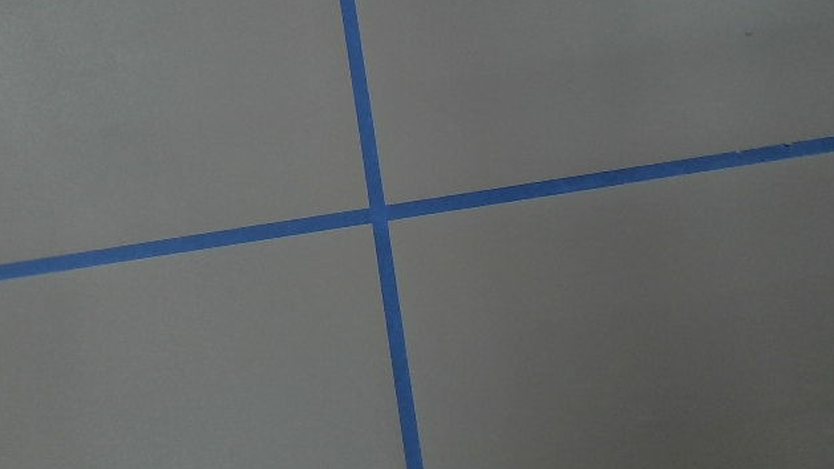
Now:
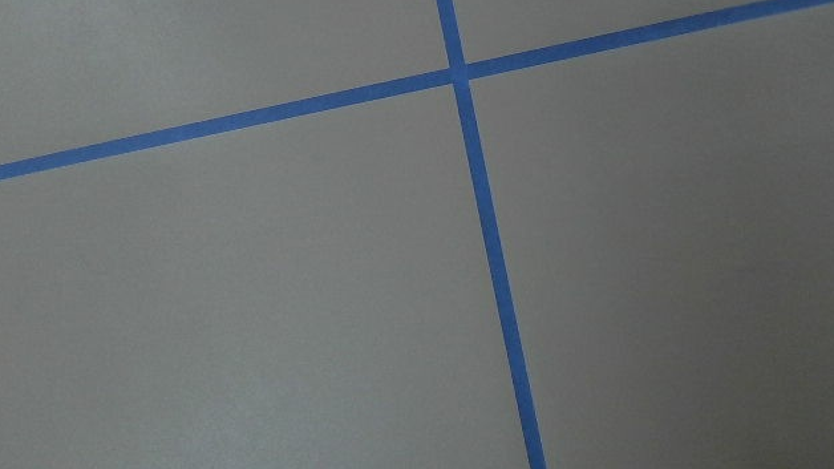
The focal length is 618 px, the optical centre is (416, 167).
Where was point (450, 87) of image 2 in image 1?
[369, 226]
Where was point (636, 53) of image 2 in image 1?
[548, 204]
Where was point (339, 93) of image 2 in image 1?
[258, 226]
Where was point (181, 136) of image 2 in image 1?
[90, 261]
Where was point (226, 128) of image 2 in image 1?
[138, 255]
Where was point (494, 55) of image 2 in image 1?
[414, 197]
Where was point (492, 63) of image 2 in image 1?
[411, 205]
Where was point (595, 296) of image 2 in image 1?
[504, 448]
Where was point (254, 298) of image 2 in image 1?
[150, 438]
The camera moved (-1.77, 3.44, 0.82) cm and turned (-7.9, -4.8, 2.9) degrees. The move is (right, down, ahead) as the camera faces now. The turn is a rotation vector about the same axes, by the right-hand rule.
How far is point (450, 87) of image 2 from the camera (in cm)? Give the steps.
In image 1: (369, 226)
Lens distortion: small
With the camera's turn undone = (369, 226) rotated by (7.9, 4.8, -2.9) degrees = (422, 142)
Disparity in y = 142 - 87 = 55 px
Pixels from centre = 142 - 167 = -25 px
Depth = (focal length · move down - pixels from centre · move ahead) / disparity = (618 · 3.44 - (-25) · 0.82) / 55 = (2125.92 - (-20.5)) / 55 = 2146.42 / 55 = 39.0 cm
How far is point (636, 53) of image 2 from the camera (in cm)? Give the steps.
In image 1: (548, 204)
Lens distortion: small
With the camera's turn undone = (548, 204) rotated by (7.9, 4.8, -2.9) degrees = (603, 110)
Disparity in y = 110 - 53 = 57 px
Pixels from centre = 110 - 167 = -57 px
Depth = (focal length · move down - pixels from centre · move ahead) / disparity = (618 · 3.44 - (-57) · 0.82) / 57 = (2125.92 - (-46.74)) / 57 = 2172.66 / 57 = 38.1 cm
